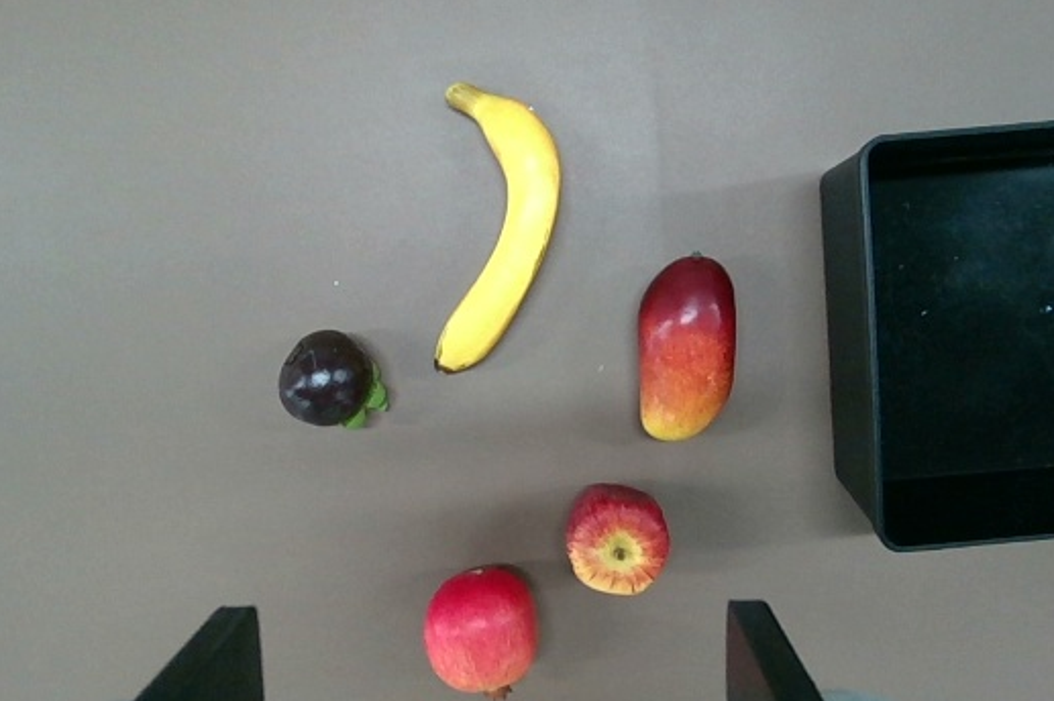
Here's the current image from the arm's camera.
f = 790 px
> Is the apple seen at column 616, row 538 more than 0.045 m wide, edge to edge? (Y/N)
Y.
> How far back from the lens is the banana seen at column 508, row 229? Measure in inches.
~19.9 in.
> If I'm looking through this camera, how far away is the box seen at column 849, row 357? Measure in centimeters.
~49.2 cm.
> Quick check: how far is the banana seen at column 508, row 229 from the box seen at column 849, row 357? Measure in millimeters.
~229 mm.
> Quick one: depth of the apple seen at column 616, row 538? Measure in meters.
~0.499 m.
